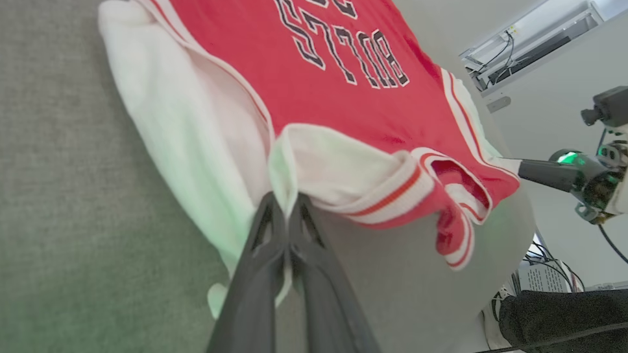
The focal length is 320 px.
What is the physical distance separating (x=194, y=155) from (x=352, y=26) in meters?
0.22

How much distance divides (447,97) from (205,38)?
0.991 ft

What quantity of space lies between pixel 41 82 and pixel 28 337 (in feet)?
0.31

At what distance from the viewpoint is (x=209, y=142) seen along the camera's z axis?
0.413 feet

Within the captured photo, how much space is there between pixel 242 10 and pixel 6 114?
5.43 inches

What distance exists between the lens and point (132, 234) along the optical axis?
124mm

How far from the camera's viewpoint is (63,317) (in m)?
0.10

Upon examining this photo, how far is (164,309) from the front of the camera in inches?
4.99

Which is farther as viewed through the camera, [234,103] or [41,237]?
[234,103]

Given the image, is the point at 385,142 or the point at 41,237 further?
the point at 385,142

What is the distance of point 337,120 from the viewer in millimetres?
209

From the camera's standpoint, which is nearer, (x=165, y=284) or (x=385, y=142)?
(x=165, y=284)

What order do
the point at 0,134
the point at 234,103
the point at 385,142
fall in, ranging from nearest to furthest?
1. the point at 0,134
2. the point at 234,103
3. the point at 385,142

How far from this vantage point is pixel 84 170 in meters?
0.12

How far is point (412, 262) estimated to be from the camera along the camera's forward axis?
0.24 meters

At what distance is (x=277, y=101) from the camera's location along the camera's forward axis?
7.06 inches

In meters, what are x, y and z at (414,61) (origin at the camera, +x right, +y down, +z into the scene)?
(0.112, -0.128, 0.359)

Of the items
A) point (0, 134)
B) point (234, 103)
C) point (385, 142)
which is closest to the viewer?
point (0, 134)

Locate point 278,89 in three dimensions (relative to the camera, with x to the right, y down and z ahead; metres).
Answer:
(-0.021, -0.051, 0.184)

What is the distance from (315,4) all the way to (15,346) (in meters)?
0.28

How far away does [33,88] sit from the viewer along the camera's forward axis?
0.376ft

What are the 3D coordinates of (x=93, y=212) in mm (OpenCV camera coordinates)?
(-85, 14, 117)

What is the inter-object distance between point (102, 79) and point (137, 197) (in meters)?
0.06
